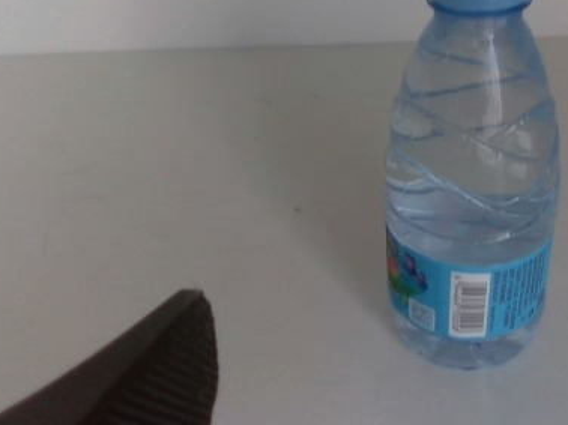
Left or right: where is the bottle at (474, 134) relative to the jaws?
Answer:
right
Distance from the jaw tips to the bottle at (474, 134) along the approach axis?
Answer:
approximately 4.0 inches
